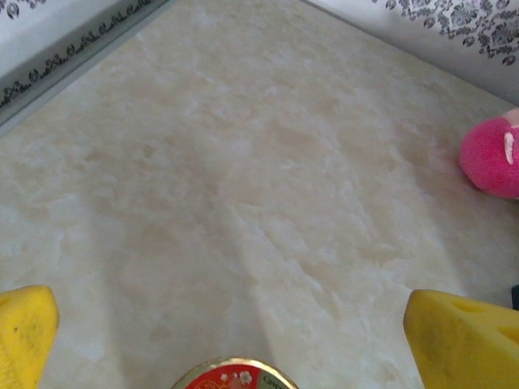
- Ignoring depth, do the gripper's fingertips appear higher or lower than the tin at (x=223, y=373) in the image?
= Higher.
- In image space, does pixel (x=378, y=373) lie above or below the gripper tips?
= Below.
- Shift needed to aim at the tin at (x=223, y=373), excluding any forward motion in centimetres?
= 0 to the left, 12 down
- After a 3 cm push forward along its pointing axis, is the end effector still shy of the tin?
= Yes.
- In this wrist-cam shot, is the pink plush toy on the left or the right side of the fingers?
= right
